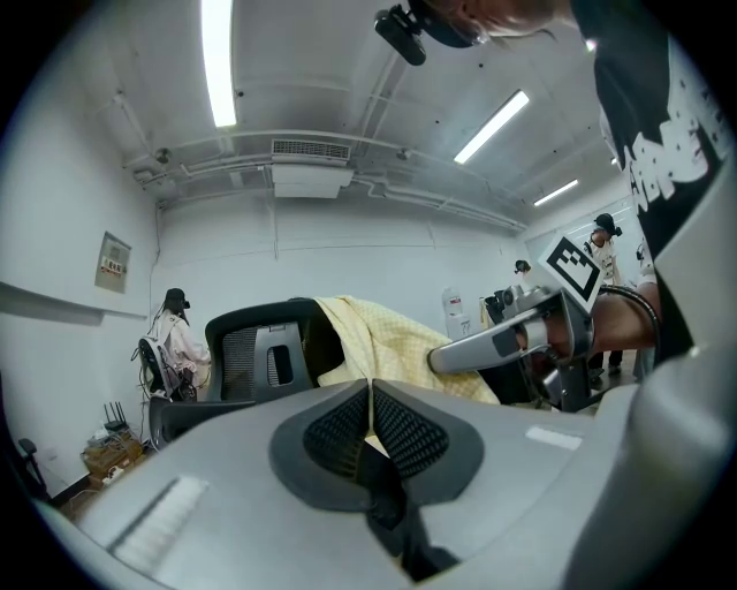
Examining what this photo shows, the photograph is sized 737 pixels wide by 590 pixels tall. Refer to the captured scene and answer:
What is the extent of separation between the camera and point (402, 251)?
9.067ft

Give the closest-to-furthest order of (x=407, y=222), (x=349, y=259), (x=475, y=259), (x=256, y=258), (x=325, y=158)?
(x=325, y=158), (x=256, y=258), (x=349, y=259), (x=407, y=222), (x=475, y=259)

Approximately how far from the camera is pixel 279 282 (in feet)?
6.669

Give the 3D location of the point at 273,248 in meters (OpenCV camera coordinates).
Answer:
(-1.240, -0.582, 2.073)

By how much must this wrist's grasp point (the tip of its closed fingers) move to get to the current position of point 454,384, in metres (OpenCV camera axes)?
(0.073, 0.034, 0.036)

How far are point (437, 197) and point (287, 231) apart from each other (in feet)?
7.795

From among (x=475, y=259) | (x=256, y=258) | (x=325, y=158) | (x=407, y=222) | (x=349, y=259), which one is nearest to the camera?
(x=325, y=158)

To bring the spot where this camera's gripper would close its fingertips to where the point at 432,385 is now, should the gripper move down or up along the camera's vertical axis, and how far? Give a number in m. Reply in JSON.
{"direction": "down", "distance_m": 0.034}

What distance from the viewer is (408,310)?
8.452 ft

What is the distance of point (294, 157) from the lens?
1.566 meters

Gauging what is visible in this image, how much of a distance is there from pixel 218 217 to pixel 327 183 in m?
1.577

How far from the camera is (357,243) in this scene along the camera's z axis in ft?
8.247

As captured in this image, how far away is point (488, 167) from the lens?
281.9 cm

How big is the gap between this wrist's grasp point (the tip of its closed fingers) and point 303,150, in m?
2.262

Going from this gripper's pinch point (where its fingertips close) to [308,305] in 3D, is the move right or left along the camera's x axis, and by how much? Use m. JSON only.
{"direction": "left", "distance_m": 0.103}

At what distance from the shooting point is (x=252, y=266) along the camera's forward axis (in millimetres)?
1941

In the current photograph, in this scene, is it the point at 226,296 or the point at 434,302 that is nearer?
the point at 226,296

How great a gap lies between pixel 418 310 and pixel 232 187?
3314mm

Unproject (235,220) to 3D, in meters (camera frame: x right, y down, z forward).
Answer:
(-1.802, -0.980, 1.925)

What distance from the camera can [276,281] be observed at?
6.642 ft

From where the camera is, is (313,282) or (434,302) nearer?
(313,282)

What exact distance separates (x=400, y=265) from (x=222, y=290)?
97.69 inches

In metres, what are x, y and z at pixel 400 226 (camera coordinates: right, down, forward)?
(0.539, -1.144, 2.863)

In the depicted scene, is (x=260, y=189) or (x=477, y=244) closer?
(x=260, y=189)

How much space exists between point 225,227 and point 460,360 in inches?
110.05

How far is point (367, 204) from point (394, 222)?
54.2cm

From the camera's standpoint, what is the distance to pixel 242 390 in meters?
0.239
